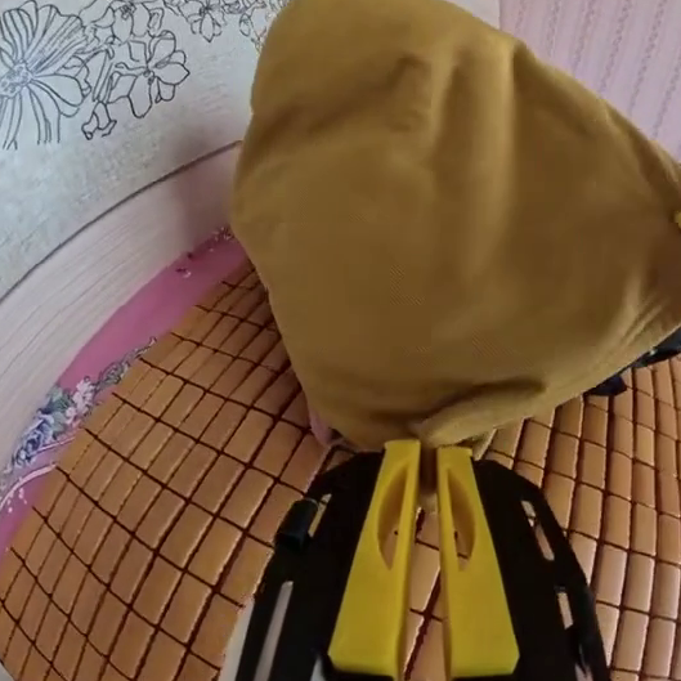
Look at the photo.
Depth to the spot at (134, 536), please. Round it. 0.25 meters
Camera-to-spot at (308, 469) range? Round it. 0.29 meters
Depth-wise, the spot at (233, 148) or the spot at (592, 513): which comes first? The spot at (592, 513)
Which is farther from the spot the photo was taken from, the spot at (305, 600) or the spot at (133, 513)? The spot at (133, 513)
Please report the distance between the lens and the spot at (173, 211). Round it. 0.50 meters
